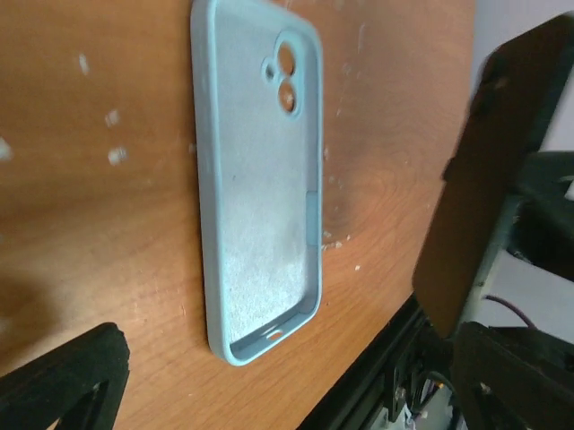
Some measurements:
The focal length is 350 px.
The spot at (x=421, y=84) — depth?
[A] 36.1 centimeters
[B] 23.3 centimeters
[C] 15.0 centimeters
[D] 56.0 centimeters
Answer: A
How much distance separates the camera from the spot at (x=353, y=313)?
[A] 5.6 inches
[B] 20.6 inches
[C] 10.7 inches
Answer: C
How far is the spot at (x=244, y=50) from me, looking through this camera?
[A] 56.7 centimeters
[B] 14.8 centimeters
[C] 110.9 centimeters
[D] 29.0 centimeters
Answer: B
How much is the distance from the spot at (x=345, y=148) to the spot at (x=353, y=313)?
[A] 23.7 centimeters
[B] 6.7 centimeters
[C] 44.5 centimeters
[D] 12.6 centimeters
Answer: D
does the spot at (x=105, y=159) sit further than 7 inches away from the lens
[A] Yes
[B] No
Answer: B
